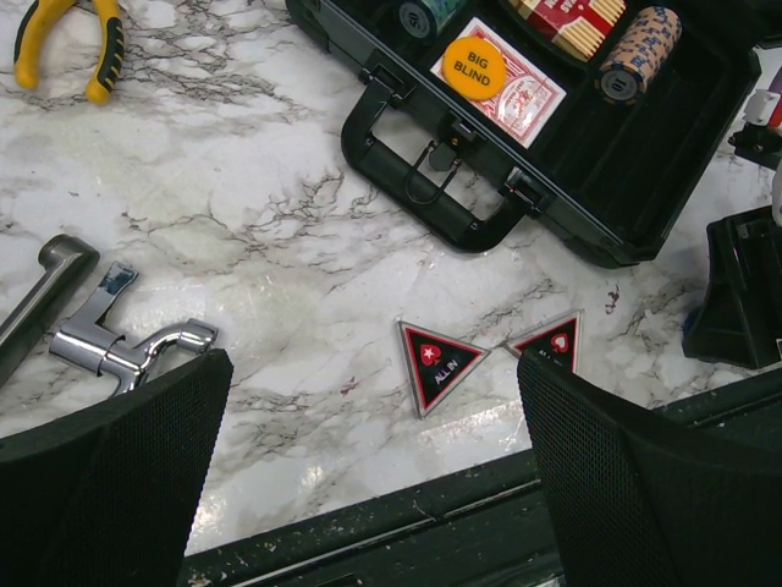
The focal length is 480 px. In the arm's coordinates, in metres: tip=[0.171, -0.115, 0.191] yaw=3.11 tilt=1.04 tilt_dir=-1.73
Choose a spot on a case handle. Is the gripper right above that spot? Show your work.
Case handle: at (473, 235)
Going straight down, the gripper lands at: (327, 368)
Gap right in the image ≈ 0.098 m
Gap up in the image ≈ 0.093 m
Image right, in the arm's axes = (cos(yaw), sin(yaw)) = (cos(3.11), sin(3.11)) = (-1.000, 0.032)
Image up, in the arm's axes = (-sin(yaw), cos(yaw)) = (-0.032, -1.000)
Move = gap right × image right + gap up × image up = 0.098 × (-1.000, 0.032) + 0.093 × (-0.032, -1.000) = (-0.101, -0.090) m
New position = tip + move = (0.171, -0.115) + (-0.101, -0.090) = (0.070, -0.205) m
Distance to move = √((-0.101)² + (-0.090)²) = 0.135 m
Lined up (within 0.02 m)? 0.135 ≥ 0.02, so no
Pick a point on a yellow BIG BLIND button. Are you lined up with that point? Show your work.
Yellow BIG BLIND button: at (473, 64)
Going straight down, the gripper lands at: (327, 368)
Gap right in the image ≈ 0.096 m
Gap up in the image ≈ 0.217 m
Image right, in the arm's axes = (cos(yaw), sin(yaw)) = (cos(3.11), sin(3.11)) = (-1.000, 0.032)
Image up, in the arm's axes = (-sin(yaw), cos(yaw)) = (-0.032, -1.000)
Move = gap right × image right + gap up × image up = 0.096 × (-1.000, 0.032) + 0.217 × (-0.032, -1.000) = (-0.103, -0.214) m
New position = tip + move = (0.171, -0.115) + (-0.103, -0.214) = (0.068, -0.329) m
Distance to move = √((-0.103)² + (-0.214)²) = 0.237 m
Lined up (within 0.02 m)? 0.237 ≥ 0.02, so no
